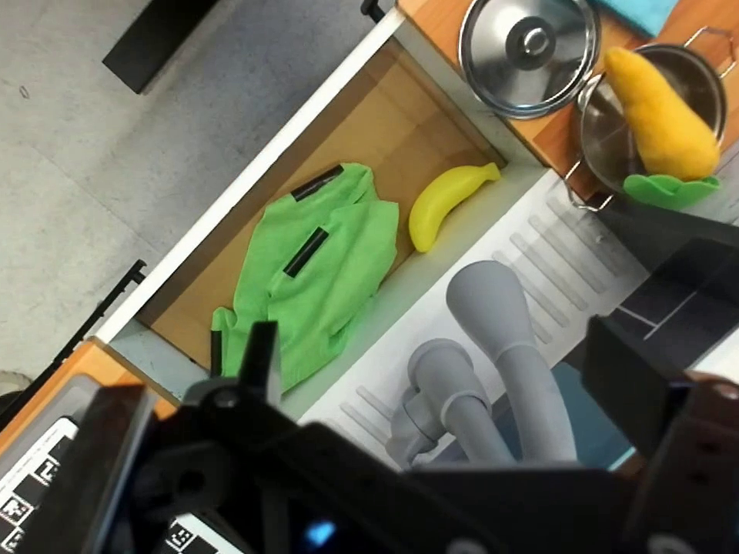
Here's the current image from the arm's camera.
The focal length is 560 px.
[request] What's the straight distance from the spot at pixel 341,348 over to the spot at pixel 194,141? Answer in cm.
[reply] 59.2
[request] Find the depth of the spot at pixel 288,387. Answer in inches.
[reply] 19.9
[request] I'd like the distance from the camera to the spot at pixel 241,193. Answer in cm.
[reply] 42.0
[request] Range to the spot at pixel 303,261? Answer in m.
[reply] 0.491
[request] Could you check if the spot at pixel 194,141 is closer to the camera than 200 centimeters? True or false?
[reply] True
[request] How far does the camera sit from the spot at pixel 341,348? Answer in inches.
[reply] 19.3
